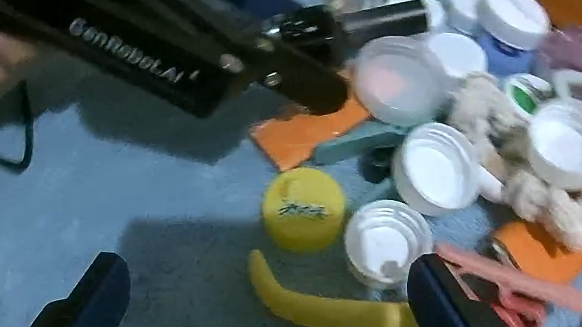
Say the depth of the yellow cap.
(A) 0.144 m
(B) 0.023 m
(C) 0.042 m
(D) 0.078 m
=> A
How wide does the hand have to open to take the yellow cap?
(A) 0.028 m
(B) 0.051 m
(C) 0.091 m
=> A
